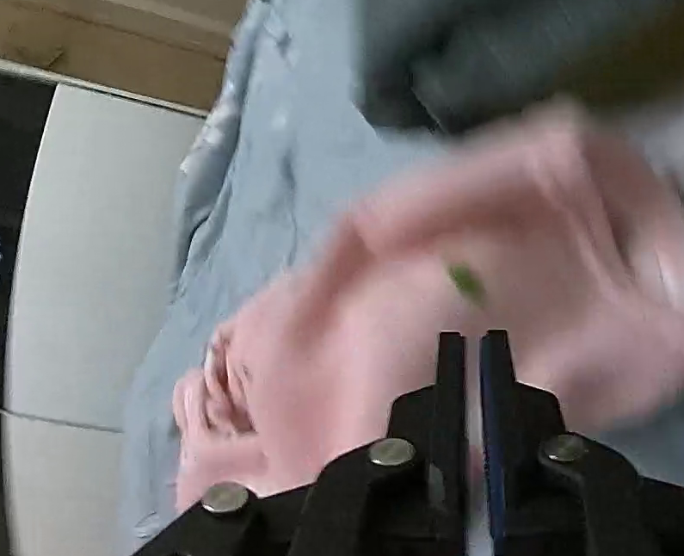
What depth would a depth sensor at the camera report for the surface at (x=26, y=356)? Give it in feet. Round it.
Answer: 4 feet
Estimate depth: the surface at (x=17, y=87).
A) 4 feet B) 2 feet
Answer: A
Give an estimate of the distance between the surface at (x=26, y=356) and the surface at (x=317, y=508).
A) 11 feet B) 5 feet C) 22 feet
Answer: B
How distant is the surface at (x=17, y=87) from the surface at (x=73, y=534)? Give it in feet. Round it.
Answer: 4 feet
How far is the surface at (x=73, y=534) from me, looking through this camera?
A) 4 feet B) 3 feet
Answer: A
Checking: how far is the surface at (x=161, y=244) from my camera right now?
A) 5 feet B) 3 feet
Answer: A
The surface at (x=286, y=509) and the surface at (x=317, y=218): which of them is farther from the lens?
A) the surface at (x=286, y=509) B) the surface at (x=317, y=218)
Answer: B
